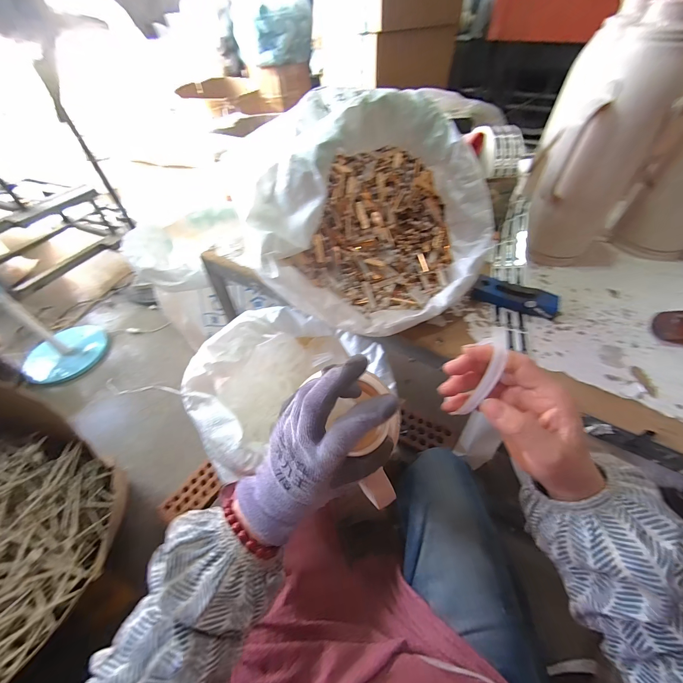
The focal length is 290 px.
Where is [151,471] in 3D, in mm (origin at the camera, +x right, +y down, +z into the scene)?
(-732, 500, 1132)

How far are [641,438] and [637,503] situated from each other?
26.6 cm

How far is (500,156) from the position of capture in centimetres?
60.3

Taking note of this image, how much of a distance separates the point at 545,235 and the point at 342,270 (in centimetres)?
42.0

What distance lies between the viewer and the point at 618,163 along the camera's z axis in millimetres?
482

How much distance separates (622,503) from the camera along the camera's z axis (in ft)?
0.683

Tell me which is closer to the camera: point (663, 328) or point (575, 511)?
point (575, 511)

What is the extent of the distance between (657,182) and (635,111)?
230 mm

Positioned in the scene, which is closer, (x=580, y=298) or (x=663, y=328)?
(x=663, y=328)

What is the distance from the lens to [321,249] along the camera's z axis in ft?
1.728

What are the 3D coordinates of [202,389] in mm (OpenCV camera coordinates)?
(-250, 85, 528)

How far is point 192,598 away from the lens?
207 mm

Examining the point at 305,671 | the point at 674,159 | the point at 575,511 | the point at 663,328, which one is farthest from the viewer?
the point at 674,159

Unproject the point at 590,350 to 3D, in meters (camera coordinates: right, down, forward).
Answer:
(0.398, 0.015, 0.471)

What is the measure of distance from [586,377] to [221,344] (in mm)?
609

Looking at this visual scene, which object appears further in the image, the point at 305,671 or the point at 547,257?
the point at 547,257

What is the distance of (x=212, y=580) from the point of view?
8.25 inches

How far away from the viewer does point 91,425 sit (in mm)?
1139

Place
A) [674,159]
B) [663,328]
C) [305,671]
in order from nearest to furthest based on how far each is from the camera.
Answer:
[305,671] → [663,328] → [674,159]

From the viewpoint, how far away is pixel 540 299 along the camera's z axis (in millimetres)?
519

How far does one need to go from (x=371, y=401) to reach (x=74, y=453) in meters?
0.917

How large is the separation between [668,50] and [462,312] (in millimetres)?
427

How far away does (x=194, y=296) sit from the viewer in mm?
819
